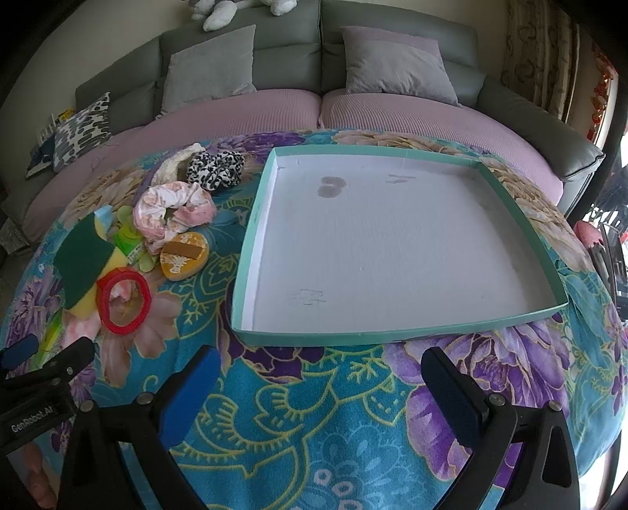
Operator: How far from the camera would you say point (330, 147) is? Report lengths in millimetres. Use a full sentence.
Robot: Point (330, 147) has a depth from the camera of 266 mm.
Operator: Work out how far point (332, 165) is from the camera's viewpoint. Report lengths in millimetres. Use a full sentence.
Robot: The distance from the camera to point (332, 165) is 280 mm.
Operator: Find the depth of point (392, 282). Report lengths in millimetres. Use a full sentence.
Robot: Along the camera's viewing axis, point (392, 282) is 188 mm out.
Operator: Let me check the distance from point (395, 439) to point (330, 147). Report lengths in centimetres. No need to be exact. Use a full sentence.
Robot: Measured in 3D, the distance from point (395, 439) to point (330, 147) is 30 cm.
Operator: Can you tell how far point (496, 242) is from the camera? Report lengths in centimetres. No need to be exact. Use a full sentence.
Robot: The camera sees point (496, 242) at a depth of 21 cm.
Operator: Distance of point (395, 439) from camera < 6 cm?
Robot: No.
